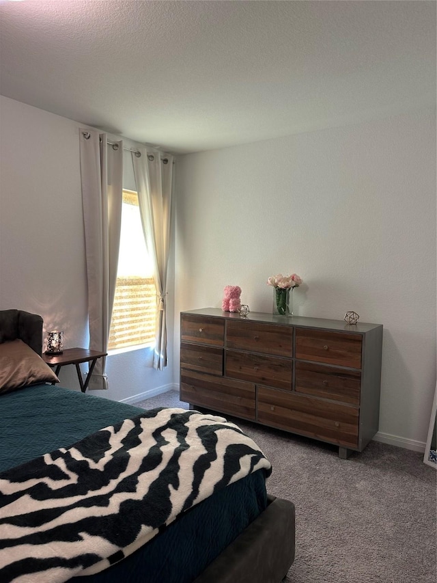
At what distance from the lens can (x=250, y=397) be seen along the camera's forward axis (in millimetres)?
3518

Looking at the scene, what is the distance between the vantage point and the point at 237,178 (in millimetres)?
4129

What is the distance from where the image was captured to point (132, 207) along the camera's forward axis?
13.7ft

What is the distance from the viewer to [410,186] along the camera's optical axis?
321 centimetres

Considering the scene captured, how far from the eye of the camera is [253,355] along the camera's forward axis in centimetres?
348

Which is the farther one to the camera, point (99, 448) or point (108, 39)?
point (108, 39)

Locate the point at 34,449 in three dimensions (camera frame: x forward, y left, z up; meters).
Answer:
(1.72, 0.76, -0.65)

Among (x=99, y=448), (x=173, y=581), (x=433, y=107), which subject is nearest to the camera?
(x=173, y=581)

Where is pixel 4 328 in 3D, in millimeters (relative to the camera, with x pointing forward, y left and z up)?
(2895, 1484, -256)

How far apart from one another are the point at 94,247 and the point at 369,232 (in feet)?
7.64

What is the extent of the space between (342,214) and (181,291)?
1.94m

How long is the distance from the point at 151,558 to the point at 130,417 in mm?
869

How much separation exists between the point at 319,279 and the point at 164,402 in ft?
6.47

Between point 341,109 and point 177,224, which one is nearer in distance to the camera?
point 341,109

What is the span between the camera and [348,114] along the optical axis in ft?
10.6

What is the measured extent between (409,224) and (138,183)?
2.48 metres

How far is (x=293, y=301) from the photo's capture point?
3811 mm

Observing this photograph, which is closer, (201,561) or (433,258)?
(201,561)

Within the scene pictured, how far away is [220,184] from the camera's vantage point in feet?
13.9

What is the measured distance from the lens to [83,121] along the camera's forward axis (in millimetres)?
3520

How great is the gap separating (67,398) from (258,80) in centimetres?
227

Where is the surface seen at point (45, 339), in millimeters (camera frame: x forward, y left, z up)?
(3385, 1403, -387)

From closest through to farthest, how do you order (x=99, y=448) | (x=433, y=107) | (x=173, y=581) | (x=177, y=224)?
(x=173, y=581)
(x=99, y=448)
(x=433, y=107)
(x=177, y=224)
